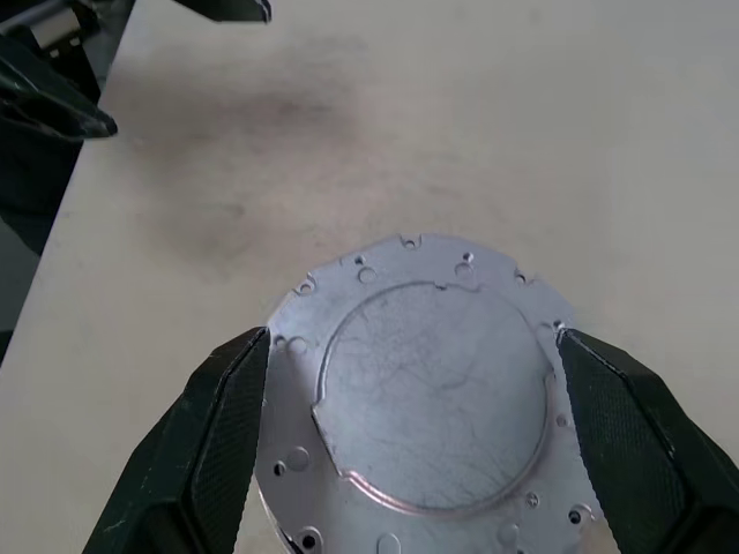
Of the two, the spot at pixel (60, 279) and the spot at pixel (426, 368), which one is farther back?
Probably the spot at pixel (60, 279).

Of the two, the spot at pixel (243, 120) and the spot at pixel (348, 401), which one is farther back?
Probably the spot at pixel (243, 120).

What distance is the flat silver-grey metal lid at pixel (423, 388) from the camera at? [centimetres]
Its depth is about 9.5 centimeters.

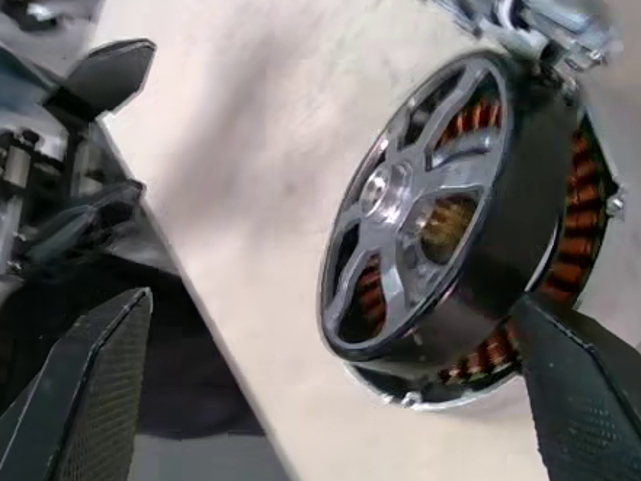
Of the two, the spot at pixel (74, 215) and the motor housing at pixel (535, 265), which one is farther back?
Probably the spot at pixel (74, 215).

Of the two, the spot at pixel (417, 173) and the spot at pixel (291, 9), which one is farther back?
Probably the spot at pixel (291, 9).

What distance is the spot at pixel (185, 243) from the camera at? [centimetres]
Its depth is about 35.9 centimeters.

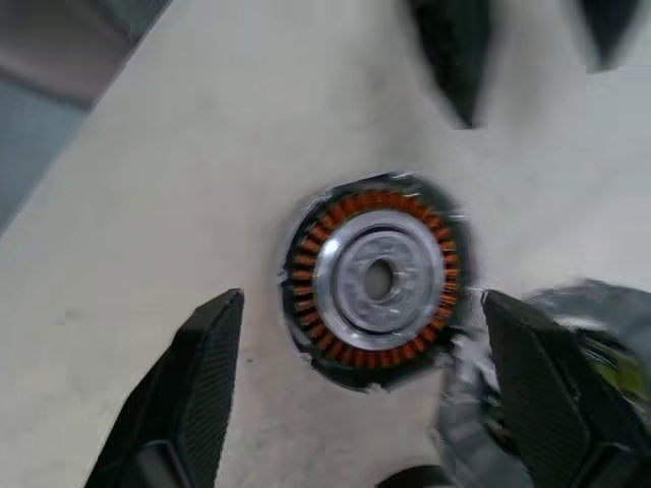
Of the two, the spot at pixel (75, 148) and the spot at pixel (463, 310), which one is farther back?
Probably the spot at pixel (463, 310).

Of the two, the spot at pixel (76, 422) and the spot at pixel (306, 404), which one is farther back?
Probably the spot at pixel (306, 404).

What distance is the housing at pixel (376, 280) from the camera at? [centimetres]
Its depth is about 17.9 centimeters.

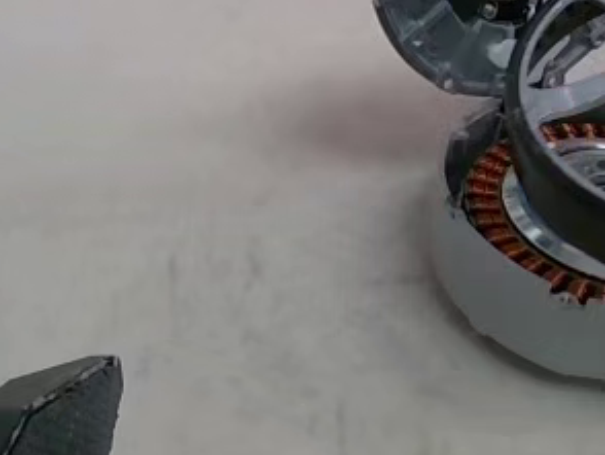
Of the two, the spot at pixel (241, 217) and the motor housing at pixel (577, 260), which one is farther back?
Probably the spot at pixel (241, 217).

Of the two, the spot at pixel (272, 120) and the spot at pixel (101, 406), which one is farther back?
Probably the spot at pixel (272, 120).

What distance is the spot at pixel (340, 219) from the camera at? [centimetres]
Its depth is about 20.6 centimeters.

